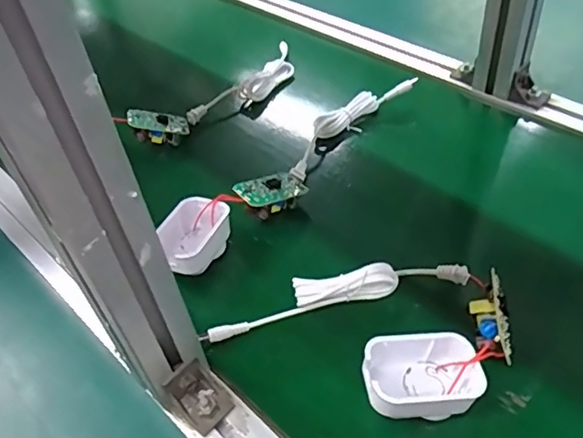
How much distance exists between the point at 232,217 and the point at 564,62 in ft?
1.516

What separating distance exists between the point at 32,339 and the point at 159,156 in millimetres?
234

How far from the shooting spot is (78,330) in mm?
423

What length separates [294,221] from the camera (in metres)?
0.500

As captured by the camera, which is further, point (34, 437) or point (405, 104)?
point (405, 104)

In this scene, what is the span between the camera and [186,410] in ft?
1.204

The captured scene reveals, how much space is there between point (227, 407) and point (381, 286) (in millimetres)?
140

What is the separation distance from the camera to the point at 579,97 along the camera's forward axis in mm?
630

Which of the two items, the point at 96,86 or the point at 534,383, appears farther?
the point at 534,383

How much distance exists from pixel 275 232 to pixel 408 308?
141mm

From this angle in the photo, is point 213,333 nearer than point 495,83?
Yes

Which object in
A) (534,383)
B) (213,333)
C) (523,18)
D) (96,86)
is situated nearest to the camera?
(96,86)

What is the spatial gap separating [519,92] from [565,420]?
0.350 meters

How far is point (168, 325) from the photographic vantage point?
32.5cm

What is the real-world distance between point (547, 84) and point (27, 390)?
61.2cm

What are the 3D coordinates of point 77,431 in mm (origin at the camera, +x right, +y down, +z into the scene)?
(-142, 141, 366)

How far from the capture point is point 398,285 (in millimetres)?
422

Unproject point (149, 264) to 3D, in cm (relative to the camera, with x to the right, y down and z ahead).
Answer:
(-7.5, 2.4, 29.1)

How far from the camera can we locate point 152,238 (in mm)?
285

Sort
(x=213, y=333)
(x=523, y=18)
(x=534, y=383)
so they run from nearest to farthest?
1. (x=534, y=383)
2. (x=213, y=333)
3. (x=523, y=18)

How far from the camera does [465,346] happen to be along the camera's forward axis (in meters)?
0.362

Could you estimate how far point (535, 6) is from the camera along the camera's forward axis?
518mm

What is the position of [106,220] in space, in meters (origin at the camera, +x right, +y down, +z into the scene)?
(-0.085, 0.001, 0.254)
